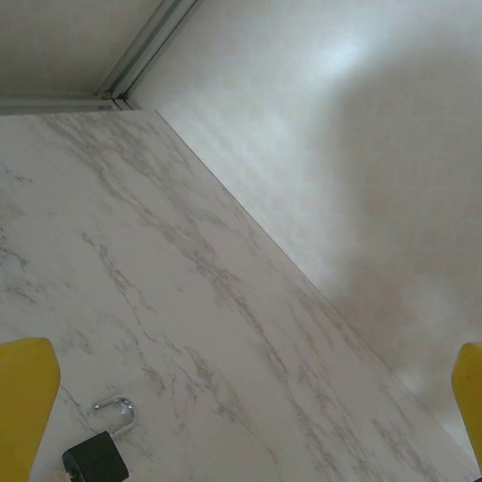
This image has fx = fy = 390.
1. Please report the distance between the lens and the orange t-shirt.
I don't see any orange t-shirt in this image.
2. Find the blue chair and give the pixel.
I don't see the blue chair anywhere in the frame.
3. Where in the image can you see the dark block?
(95, 460)
